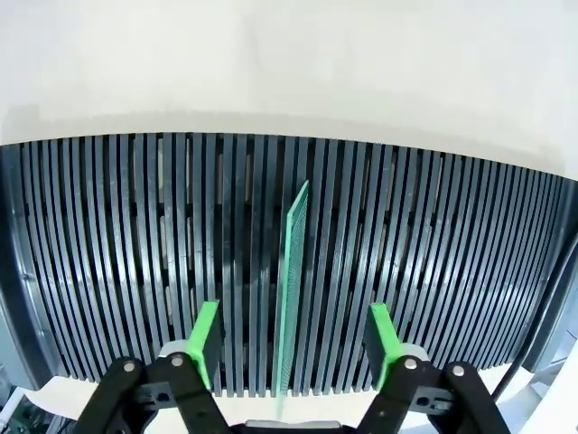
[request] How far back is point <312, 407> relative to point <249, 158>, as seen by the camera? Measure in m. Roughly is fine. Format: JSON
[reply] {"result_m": 0.08}
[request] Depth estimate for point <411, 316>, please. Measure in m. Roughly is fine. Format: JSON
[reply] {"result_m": 0.21}
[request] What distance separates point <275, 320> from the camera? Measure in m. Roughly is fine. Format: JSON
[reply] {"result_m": 0.20}
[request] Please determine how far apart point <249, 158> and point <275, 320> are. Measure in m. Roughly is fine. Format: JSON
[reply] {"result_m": 0.10}
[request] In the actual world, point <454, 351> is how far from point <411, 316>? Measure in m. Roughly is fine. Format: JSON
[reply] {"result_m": 0.06}
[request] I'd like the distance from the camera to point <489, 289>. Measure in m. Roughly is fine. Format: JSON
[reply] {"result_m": 0.21}
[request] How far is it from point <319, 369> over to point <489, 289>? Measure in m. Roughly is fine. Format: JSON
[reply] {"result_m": 0.14}
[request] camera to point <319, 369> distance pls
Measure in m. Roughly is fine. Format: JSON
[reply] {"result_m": 0.21}
